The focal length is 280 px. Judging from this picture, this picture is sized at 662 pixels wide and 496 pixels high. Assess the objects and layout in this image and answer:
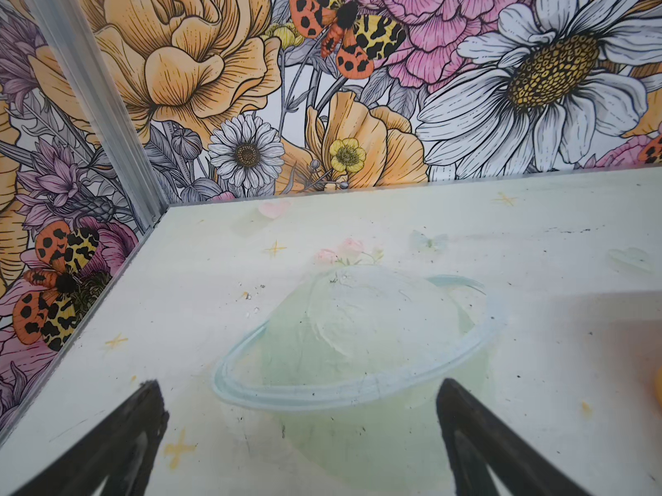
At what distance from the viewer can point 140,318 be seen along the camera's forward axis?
11.80 inches

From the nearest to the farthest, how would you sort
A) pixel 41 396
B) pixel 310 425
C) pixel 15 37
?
pixel 310 425, pixel 41 396, pixel 15 37

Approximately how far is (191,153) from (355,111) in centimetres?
28.0

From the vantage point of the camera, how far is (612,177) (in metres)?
0.45

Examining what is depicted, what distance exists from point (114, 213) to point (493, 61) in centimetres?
59.0

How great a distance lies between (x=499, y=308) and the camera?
289mm

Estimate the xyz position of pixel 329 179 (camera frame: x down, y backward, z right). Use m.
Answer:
(-0.113, -0.488, -0.005)

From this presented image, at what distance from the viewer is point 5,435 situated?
21.8 cm

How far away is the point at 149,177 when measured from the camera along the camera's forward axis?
46.2 cm

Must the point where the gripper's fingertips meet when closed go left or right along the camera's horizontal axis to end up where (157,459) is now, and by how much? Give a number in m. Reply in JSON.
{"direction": "left", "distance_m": 0.121}

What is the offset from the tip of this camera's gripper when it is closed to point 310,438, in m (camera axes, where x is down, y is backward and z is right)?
(0.084, -0.115, -0.006)

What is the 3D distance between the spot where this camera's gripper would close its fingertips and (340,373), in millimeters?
161

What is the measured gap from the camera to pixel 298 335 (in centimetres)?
27.5

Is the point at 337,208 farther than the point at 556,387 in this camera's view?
Yes

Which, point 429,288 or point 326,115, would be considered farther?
point 326,115

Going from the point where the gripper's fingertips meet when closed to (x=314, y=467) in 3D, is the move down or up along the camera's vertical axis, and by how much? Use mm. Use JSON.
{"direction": "down", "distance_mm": 94}

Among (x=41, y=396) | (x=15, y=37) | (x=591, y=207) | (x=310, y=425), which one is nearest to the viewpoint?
(x=310, y=425)

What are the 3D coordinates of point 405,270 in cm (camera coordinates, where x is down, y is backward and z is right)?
(2.4, -33.4, 8.4)

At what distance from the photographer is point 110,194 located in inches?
15.75

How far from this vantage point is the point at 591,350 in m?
0.25

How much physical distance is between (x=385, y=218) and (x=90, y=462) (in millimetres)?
391

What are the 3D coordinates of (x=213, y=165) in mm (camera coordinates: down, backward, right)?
(-135, -466, -207)

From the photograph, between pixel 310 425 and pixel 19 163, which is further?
pixel 19 163

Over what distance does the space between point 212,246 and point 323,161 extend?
22.4 cm

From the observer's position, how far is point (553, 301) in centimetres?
29.3

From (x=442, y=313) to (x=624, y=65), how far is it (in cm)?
42.3

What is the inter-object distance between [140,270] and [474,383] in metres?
0.41
